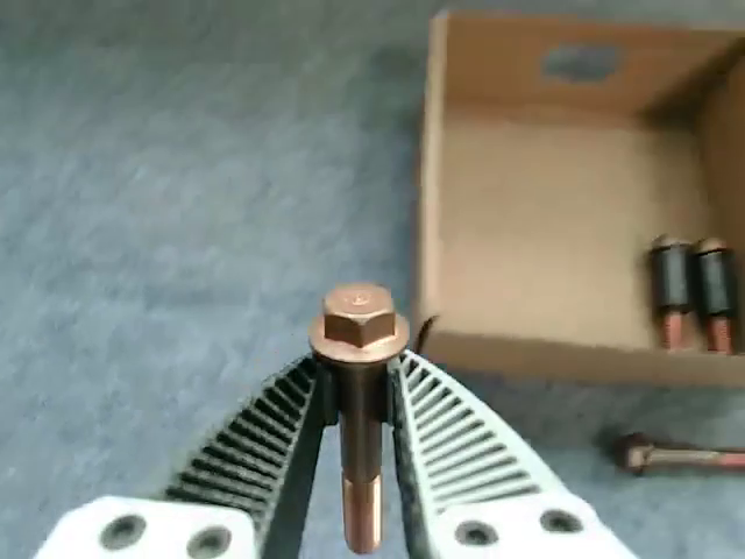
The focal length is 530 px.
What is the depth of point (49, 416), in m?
0.26
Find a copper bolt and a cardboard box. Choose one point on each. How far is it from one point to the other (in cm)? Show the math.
Copper bolt: at (357, 334), depth: about 10.7 cm
Cardboard box: at (583, 140), depth: about 32.1 cm
Difference across the image: about 16.4 cm
Depth difference = 32.1 - 10.7 = 21.4 cm
Total distance = sqrt(difference across the image^2 + depth difference^2) = sqrt(16.4^2 + 21.4^2) = 27.0 cm
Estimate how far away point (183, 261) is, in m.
0.29
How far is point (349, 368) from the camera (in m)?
0.11
